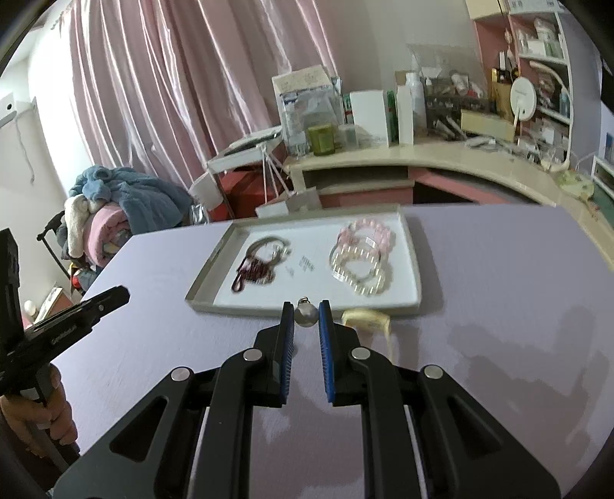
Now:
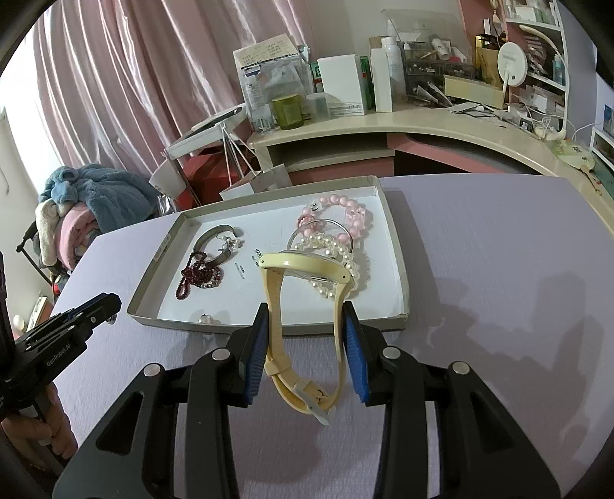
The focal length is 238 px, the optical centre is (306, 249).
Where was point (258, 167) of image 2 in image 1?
[292, 188]
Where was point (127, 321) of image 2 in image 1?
[181, 308]
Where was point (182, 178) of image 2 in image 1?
[220, 191]
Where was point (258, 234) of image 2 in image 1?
[303, 245]
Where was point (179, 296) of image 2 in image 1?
[235, 289]
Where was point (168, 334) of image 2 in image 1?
[222, 319]
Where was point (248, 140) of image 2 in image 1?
[284, 162]
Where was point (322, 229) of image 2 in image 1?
[356, 244]
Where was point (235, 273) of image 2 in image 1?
[285, 274]
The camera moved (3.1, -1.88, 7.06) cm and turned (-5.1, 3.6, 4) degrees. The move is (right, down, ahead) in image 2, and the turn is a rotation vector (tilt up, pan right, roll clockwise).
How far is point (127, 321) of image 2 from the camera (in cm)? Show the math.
Match in image 1: (181, 308)
Lens distortion: too large to triangulate
Estimated depth ≈ 24.0 cm
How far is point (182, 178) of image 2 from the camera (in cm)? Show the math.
Match in image 1: (220, 191)
Lens distortion: too large to triangulate
Estimated depth ≈ 62.2 cm
